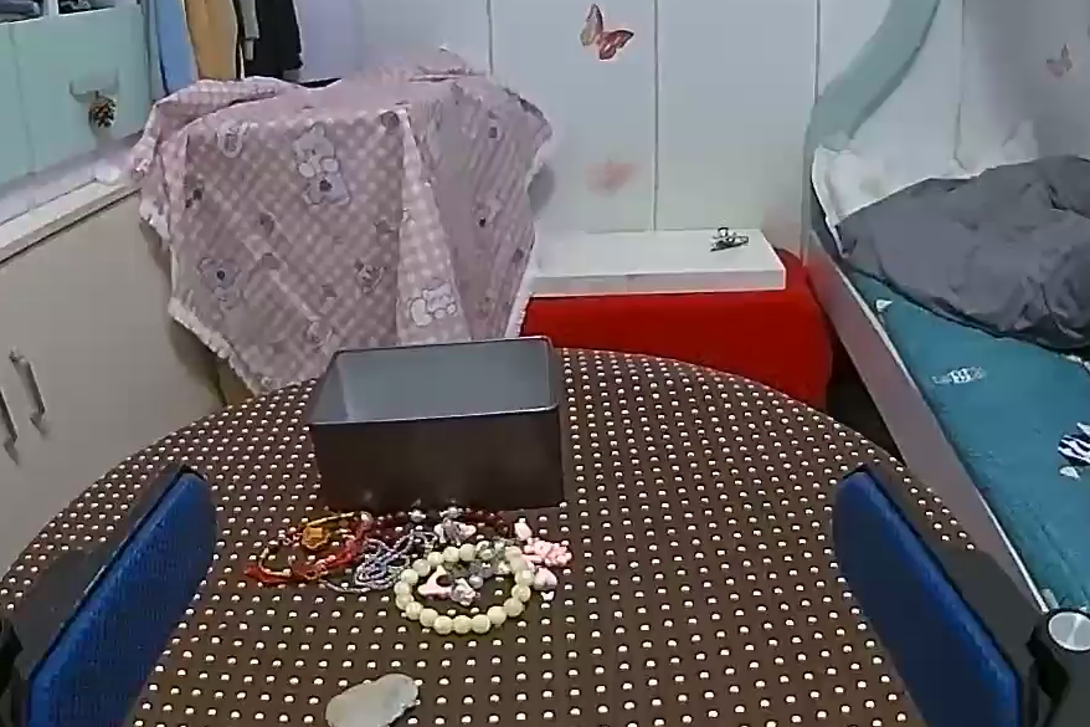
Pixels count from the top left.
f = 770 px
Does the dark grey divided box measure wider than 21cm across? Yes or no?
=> no
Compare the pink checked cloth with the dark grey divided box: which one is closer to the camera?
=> Looking at the pink checked cloth and the dark grey divided box, what sits nearer the lens is the dark grey divided box.
